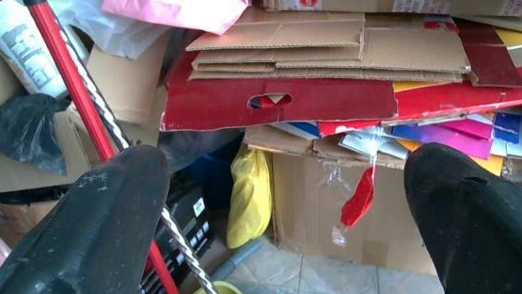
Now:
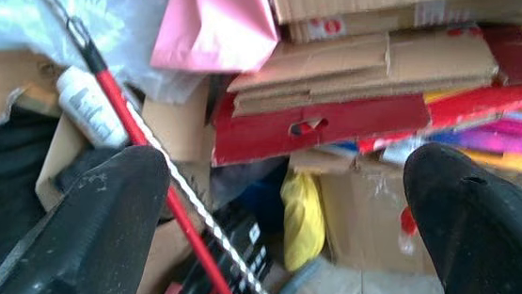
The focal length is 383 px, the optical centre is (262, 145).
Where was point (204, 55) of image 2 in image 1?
[165, 6]
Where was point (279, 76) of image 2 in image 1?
[245, 43]
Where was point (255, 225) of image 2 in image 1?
[200, 199]
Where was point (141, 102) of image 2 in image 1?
[88, 50]
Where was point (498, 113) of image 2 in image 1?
[463, 113]
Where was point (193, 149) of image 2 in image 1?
[142, 110]
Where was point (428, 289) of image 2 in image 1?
[364, 278]
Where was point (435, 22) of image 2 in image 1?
[414, 10]
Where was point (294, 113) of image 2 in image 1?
[256, 85]
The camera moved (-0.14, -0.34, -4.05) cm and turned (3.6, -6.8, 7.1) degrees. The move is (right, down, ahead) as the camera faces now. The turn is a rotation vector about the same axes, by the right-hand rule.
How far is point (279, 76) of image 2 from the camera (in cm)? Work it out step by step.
In image 1: (245, 43)
Lens distortion: small
With the camera's turn undone = (245, 43) rotated by (-3.6, 6.8, -7.1) degrees = (279, 68)
Disparity in y = 68 - 76 = -8 px, too small to triangulate
Depth ≈ 56.2 cm
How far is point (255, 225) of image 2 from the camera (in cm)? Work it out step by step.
In image 1: (200, 199)
Lens distortion: small
With the camera's turn undone = (200, 199) rotated by (-3.6, 6.8, -7.1) degrees = (254, 228)
Disparity in y = 228 - 225 = 3 px, too small to triangulate
Depth ≈ 93.8 cm
